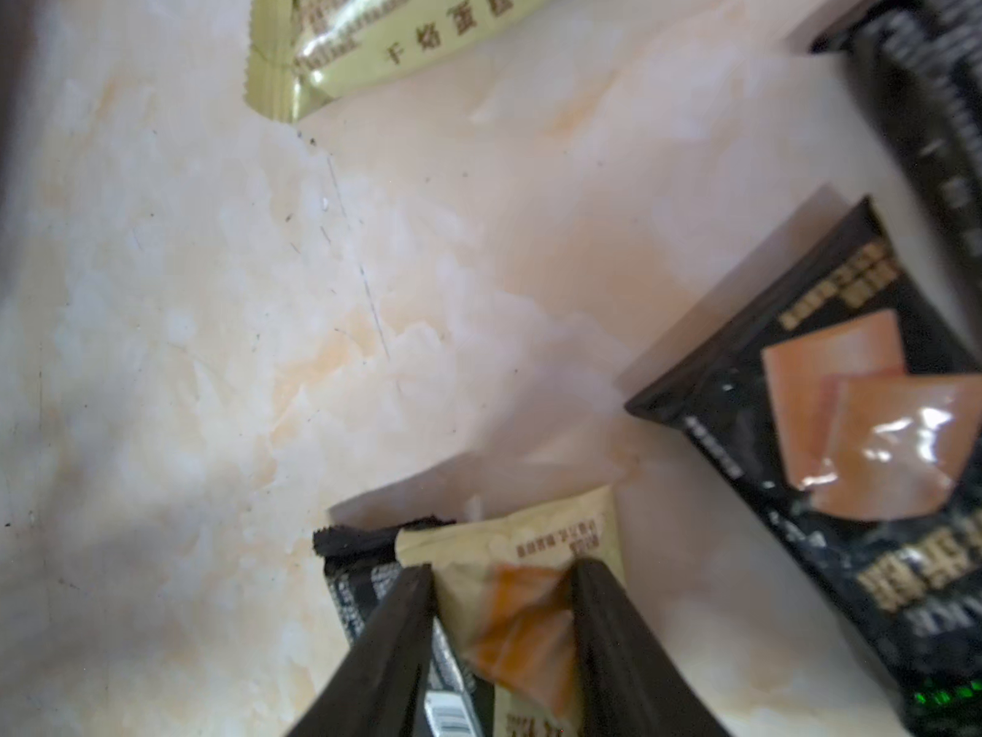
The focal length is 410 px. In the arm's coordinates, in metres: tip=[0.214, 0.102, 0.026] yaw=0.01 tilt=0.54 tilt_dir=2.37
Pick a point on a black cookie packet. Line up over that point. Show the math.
Black cookie packet: pixel (955, 587)
Spot straight below the gripper: (500, 598)
Offset right in the image: about 0.078 m
Offset up in the image: about 0.019 m
Image right, in the arm's axes = (cos(yaw), sin(yaw)) = (cos(0.01), sin(0.01)) = (1.000, 0.010)
Image up, in the arm's axes = (-sin(yaw), cos(yaw)) = (-0.010, 1.000)
Move = offset right * image right + offset up * image up = 0.078 * (1.000, 0.010) + 0.019 * (-0.010, 1.000) = (0.078, 0.020) m
Target = tip + move = (0.214, 0.102) + (0.078, 0.020) = (0.292, 0.122) m
Distance to move = sqrt(0.078^2 + 0.020^2) = 0.081 m
Lined up before the move (within 0.02 m)? 0.081 >= 0.02, so no
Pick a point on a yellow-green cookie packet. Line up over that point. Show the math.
Yellow-green cookie packet: pixel (324, 47)
Spot straight below the gripper: (500, 598)
Offset right in the image: about -0.035 m
Offset up in the image: about 0.111 m
Image right, in the arm's axes = (cos(yaw), sin(yaw)) = (cos(0.01), sin(0.01)) = (1.000, 0.010)
Image up, in the arm's axes = (-sin(yaw), cos(yaw)) = (-0.010, 1.000)
Move = offset right * image right + offset up * image up = -0.035 * (1.000, 0.010) + 0.111 * (-0.010, 1.000) = (-0.036, 0.111) m
Target = tip + move = (0.214, 0.102) + (-0.036, 0.111) = (0.178, 0.213) m
Distance to move = sqrt((-0.036)^2 + 0.111^2) = 0.117 m
Lined up before the move (within 0.02 m)? 0.117 >= 0.02, so no
